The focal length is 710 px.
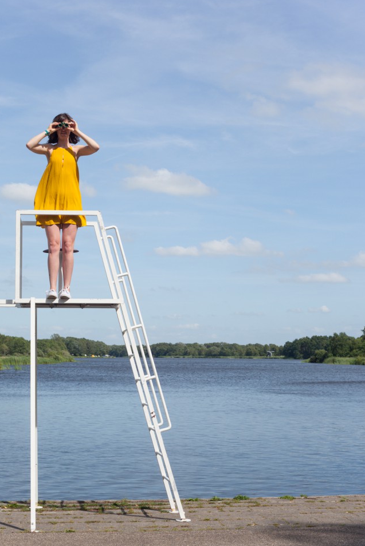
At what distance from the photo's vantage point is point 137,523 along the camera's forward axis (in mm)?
8721

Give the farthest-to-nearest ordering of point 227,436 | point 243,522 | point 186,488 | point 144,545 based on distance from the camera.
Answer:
point 227,436
point 186,488
point 243,522
point 144,545

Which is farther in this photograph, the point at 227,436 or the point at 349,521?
the point at 227,436

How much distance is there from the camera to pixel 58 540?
7.60 m

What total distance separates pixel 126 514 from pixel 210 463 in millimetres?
11644

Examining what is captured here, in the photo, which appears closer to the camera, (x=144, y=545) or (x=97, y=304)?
(x=144, y=545)

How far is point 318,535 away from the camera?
7.81 m

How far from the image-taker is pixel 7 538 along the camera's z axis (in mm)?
7756

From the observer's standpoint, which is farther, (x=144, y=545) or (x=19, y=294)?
(x=19, y=294)

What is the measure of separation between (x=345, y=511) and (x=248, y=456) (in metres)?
13.1

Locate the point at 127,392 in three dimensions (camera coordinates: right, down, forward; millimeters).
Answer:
(-4562, 9902, 58967)

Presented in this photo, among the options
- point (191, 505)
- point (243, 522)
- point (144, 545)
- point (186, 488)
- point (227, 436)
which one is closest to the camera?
point (144, 545)

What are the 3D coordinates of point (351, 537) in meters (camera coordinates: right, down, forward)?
(1.85, 2.89, 7.77)

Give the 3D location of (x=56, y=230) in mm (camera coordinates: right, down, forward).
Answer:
(-1630, -552, 9186)

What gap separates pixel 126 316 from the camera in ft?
29.8

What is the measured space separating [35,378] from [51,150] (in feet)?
9.79

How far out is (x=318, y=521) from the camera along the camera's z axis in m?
8.81

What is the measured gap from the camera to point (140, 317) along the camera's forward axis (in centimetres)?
917

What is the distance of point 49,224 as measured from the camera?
9178 millimetres

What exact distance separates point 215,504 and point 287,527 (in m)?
2.27

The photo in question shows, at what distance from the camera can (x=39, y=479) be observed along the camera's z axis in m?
18.3

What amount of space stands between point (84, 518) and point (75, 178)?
4.42 metres

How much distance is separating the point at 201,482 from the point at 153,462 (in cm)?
371
